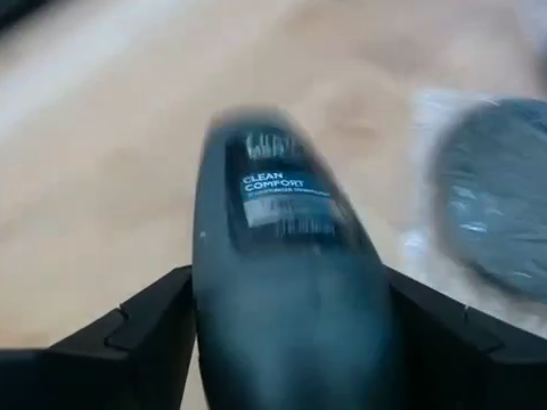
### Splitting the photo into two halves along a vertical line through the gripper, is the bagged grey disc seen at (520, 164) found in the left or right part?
right

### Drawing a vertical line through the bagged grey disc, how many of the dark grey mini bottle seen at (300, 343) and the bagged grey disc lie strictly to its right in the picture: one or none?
none

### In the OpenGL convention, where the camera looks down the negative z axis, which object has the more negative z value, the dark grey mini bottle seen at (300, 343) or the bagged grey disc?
the bagged grey disc

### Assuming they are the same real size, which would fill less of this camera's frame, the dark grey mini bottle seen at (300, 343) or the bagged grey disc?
the bagged grey disc

